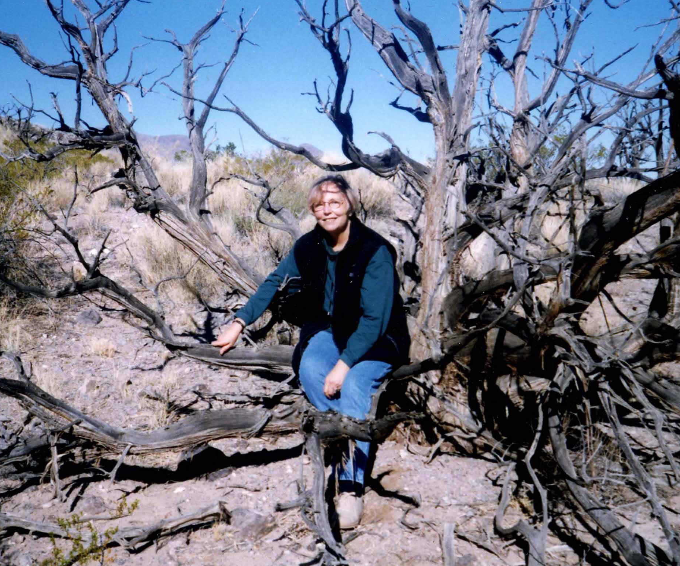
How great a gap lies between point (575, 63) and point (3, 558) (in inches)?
136

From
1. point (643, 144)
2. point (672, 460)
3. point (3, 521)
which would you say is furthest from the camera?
point (643, 144)

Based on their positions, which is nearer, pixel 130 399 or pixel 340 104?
pixel 340 104

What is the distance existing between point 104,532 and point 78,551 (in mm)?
174

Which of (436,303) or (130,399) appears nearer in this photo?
(436,303)

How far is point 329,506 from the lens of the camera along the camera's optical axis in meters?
2.70

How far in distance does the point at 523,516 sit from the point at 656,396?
959mm

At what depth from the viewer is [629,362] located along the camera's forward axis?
2.39 m

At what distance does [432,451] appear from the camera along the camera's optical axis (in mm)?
3030

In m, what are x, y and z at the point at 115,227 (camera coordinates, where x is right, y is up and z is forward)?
(-3.89, 0.96, 8.15)

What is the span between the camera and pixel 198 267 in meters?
6.17

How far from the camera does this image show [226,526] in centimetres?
261

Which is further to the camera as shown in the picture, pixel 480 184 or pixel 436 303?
pixel 480 184

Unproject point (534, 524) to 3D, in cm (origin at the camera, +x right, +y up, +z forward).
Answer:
(105, -131, 254)

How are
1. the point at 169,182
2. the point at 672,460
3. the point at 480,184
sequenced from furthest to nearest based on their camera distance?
the point at 169,182, the point at 480,184, the point at 672,460

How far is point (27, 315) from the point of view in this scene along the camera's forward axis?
500 cm

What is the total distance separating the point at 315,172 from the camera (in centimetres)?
1352

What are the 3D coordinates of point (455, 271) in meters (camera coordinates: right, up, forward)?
(0.79, 0.08, 3.18)

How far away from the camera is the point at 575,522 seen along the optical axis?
254 centimetres

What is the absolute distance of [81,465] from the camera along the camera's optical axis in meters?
3.02

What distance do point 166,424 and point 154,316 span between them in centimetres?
91

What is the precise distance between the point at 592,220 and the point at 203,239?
2620 millimetres

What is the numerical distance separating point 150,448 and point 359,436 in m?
1.37
